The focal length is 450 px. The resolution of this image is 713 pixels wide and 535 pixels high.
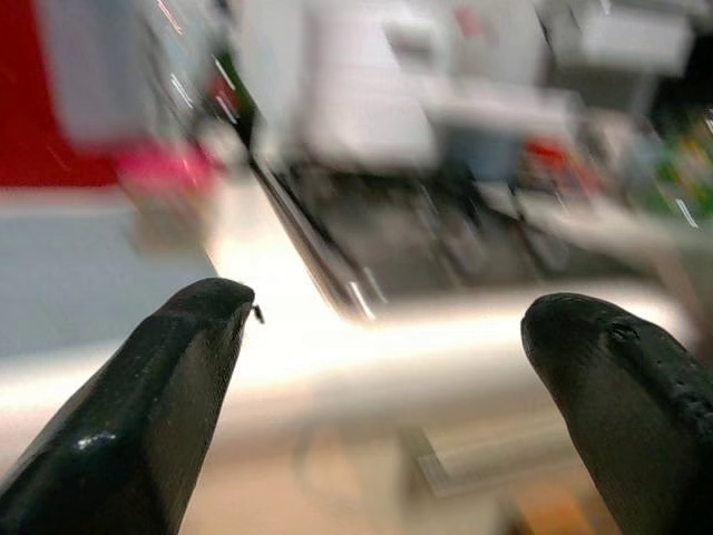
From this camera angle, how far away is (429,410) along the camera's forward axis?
25.1cm

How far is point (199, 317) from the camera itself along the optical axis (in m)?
0.074

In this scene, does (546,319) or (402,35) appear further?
(402,35)

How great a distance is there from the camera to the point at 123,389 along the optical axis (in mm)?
59

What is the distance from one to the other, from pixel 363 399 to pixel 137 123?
40.3 cm

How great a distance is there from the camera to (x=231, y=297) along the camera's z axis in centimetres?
8.5

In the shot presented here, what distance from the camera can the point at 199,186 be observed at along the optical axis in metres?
0.314

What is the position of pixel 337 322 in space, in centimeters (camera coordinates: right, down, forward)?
(-1.0, 3.2, 23.5)

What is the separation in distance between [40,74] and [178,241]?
10.13 inches

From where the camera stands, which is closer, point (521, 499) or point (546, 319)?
point (546, 319)

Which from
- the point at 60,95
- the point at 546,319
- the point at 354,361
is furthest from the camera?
the point at 60,95

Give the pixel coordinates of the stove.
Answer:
(446, 240)

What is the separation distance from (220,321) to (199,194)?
258mm

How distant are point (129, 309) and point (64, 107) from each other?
31.6 centimetres

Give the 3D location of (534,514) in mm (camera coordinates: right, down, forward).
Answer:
(125, 179, 316)

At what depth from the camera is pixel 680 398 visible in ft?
0.198

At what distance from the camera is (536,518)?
314 mm

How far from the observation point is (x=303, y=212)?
1.287 feet
